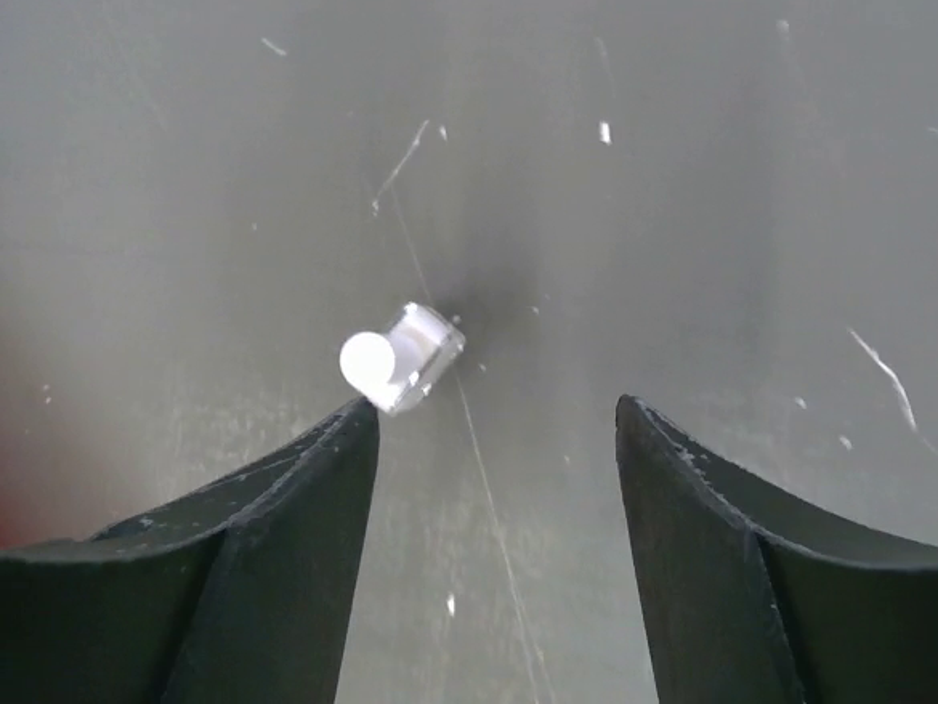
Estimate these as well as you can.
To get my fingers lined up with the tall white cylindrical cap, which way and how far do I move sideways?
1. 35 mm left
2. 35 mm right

1

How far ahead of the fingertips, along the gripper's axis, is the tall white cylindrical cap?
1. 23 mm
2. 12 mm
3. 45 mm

1

